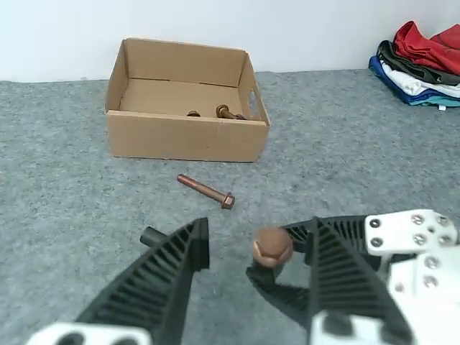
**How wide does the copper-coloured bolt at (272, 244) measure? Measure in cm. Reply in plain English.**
The estimated width of the copper-coloured bolt at (272, 244) is 1.9 cm.

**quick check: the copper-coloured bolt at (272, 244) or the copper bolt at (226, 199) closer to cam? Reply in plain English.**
Comparing how far the copper-coloured bolt at (272, 244) and the copper bolt at (226, 199) are from the camera, the nearer is the copper-coloured bolt.

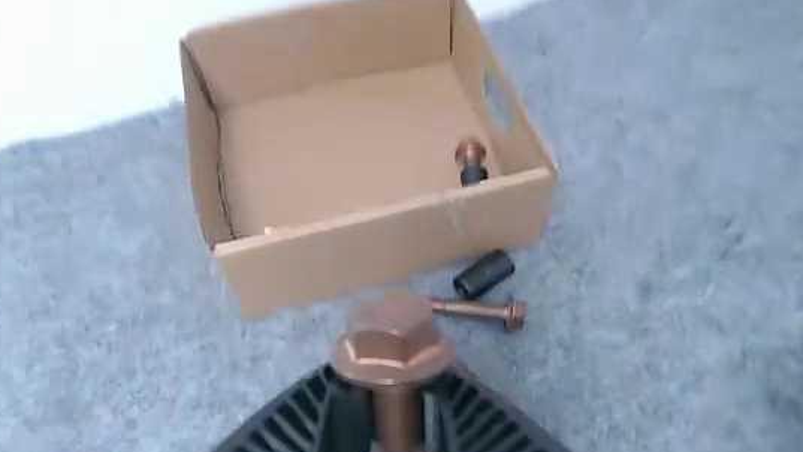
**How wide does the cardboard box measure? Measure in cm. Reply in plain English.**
The estimated width of the cardboard box is 20.0 cm.

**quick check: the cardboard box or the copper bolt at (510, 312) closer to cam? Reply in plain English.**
Comparing how far the cardboard box and the copper bolt at (510, 312) are from the camera, the nearer is the copper bolt.

